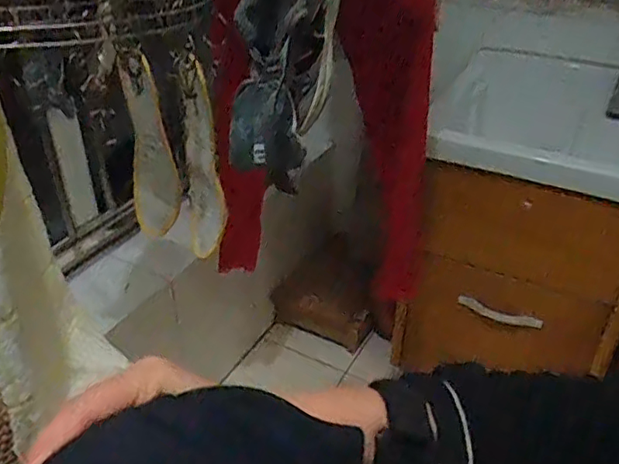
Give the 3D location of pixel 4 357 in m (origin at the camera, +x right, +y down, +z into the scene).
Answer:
(-0.291, 0.120, 0.566)

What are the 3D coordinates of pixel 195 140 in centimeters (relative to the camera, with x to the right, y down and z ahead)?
(-13.9, -11.2, 72.0)

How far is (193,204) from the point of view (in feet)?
2.640

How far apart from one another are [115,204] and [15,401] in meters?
0.853

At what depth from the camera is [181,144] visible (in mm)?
743

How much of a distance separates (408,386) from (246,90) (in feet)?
1.313

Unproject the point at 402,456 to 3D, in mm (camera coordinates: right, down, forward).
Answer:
(49, 117, 310)

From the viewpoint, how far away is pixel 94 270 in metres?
1.435

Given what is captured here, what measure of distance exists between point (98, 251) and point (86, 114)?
35.9cm

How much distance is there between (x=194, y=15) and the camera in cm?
59.6

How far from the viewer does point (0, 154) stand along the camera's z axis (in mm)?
351

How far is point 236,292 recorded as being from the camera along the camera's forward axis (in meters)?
1.574

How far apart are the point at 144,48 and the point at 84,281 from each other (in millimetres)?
875

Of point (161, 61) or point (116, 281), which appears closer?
point (161, 61)

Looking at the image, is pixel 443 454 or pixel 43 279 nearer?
pixel 443 454

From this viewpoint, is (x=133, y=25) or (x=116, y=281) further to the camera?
(x=116, y=281)

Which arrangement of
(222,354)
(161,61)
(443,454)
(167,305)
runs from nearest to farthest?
(443,454)
(161,61)
(167,305)
(222,354)

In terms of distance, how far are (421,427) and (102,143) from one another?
1.161m

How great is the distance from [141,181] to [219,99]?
23.7cm

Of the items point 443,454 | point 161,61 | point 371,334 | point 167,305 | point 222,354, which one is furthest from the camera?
point 371,334

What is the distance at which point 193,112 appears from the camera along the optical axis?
27.03 inches

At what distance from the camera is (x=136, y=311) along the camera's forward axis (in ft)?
4.297

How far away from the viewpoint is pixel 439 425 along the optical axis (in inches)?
12.19
